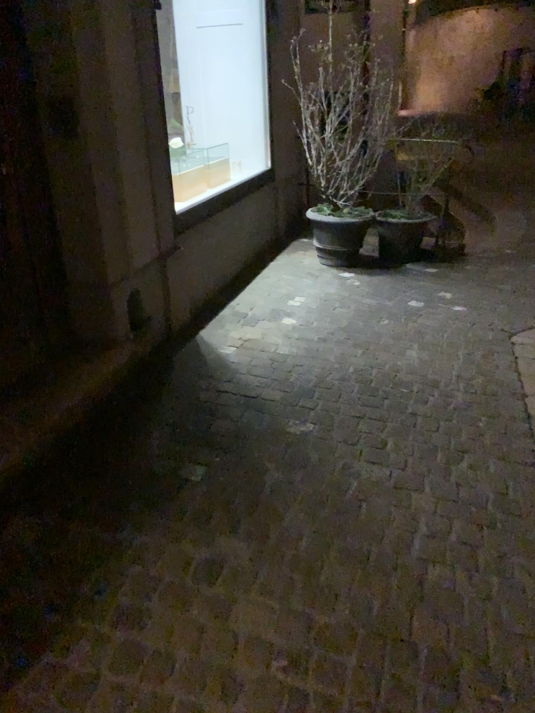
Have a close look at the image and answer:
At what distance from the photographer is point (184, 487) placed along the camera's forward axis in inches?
84.0

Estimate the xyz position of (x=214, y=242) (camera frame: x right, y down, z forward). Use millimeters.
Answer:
(-354, -727, 4023)

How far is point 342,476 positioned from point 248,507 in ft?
1.30

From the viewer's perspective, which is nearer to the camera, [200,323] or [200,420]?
[200,420]

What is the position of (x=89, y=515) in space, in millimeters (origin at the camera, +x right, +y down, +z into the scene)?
(-598, 562, 1987)

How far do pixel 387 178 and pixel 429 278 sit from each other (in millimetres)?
903

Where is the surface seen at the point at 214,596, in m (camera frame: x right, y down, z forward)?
(-0.15, 0.70, 1.67)

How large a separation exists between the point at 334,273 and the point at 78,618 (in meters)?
3.57

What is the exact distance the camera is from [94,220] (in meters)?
2.67

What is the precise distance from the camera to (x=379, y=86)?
4.18 m

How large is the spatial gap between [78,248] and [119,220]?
0.76 feet

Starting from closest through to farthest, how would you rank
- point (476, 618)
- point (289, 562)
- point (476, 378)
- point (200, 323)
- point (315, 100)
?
point (476, 618), point (289, 562), point (476, 378), point (200, 323), point (315, 100)

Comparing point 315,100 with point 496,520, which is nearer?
point 496,520

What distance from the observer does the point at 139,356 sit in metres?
3.05

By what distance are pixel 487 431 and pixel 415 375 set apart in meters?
0.55

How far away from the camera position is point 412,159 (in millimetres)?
4637

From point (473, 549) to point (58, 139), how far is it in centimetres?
229

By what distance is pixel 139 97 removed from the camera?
9.47 ft

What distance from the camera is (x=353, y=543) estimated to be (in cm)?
189

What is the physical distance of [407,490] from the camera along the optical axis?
214cm

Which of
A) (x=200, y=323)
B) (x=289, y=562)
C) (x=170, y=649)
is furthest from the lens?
(x=200, y=323)

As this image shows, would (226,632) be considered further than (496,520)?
No

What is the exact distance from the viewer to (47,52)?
240 centimetres
